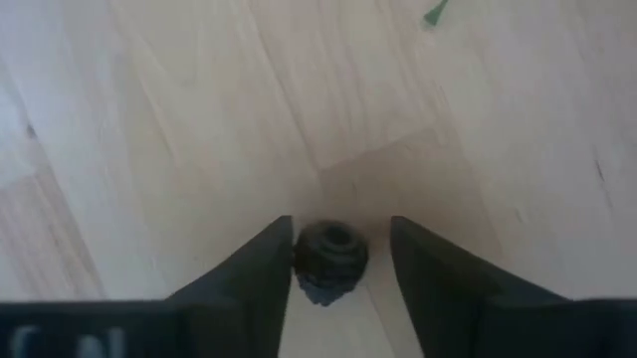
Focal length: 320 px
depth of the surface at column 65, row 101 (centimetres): 11.3
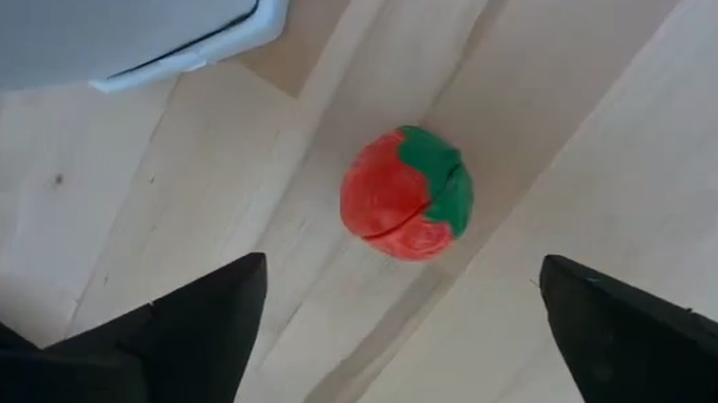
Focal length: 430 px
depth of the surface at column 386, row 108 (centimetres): 15.3
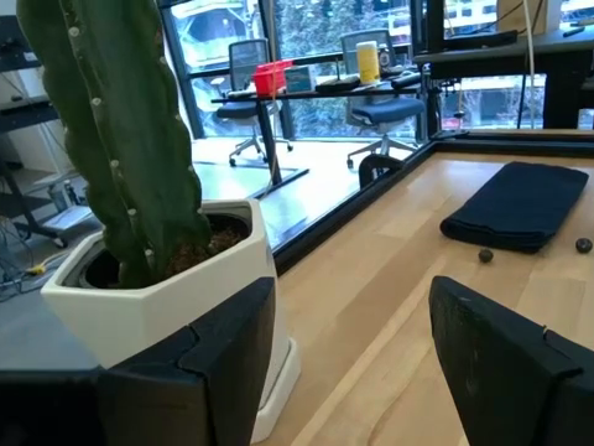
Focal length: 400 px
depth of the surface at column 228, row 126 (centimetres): 419.1
